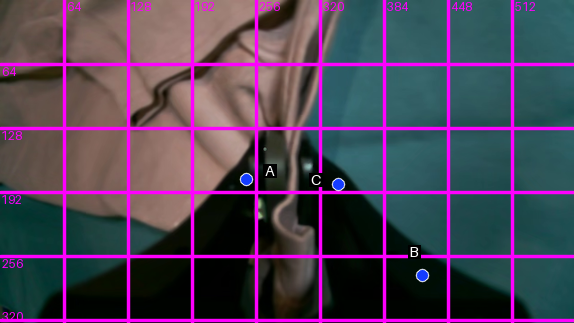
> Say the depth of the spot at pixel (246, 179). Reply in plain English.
The distance between the lens and the spot at pixel (246, 179) is 8.4 cm.
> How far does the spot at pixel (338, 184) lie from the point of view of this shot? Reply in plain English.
From the lens, the spot at pixel (338, 184) is about 8.2 cm away.
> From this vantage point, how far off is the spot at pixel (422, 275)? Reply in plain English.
Looking through the camera, the spot at pixel (422, 275) is about 5.2 cm away.
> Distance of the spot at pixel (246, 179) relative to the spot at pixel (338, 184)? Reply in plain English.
Between the spot at pixel (338, 184) and the spot at pixel (246, 179), the distance is 3.1 cm.
